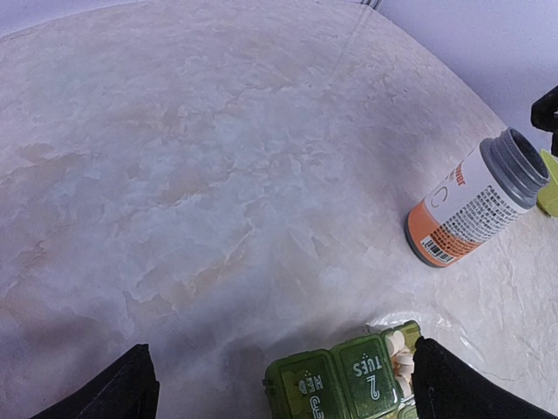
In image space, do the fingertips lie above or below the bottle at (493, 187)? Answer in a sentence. The fingertips appear below the bottle at (493, 187) in the photo.
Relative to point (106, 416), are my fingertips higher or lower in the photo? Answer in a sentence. The fingertips are higher in the photo.
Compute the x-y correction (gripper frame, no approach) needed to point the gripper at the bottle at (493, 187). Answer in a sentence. It's 0.118m right and 0.035m up in the gripper's frame.
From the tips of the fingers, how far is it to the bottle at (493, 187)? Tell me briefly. Roughly 0.143m.
